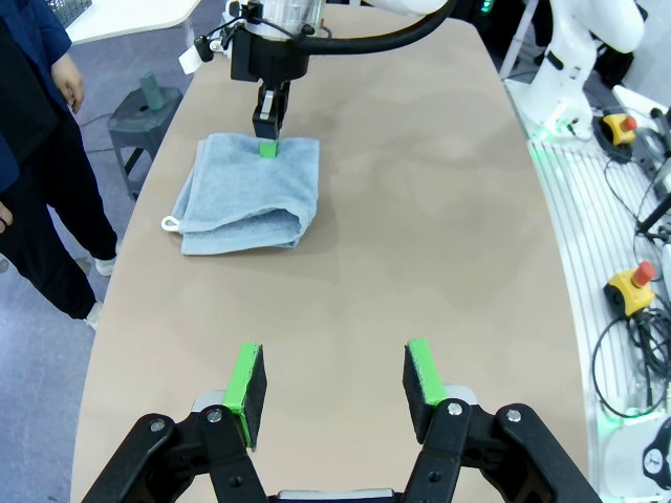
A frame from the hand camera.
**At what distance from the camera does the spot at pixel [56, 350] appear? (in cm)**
Close to 120.5 centimetres.

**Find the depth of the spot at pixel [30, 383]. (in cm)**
It's about 112.6 centimetres away.

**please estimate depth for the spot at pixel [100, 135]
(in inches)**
The camera is 69.3 inches from the spot at pixel [100, 135].

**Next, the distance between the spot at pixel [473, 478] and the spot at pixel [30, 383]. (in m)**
Best guess: 1.608 metres.

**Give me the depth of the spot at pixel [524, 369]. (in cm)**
That's 39.6 centimetres.

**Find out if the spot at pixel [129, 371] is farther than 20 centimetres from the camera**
yes

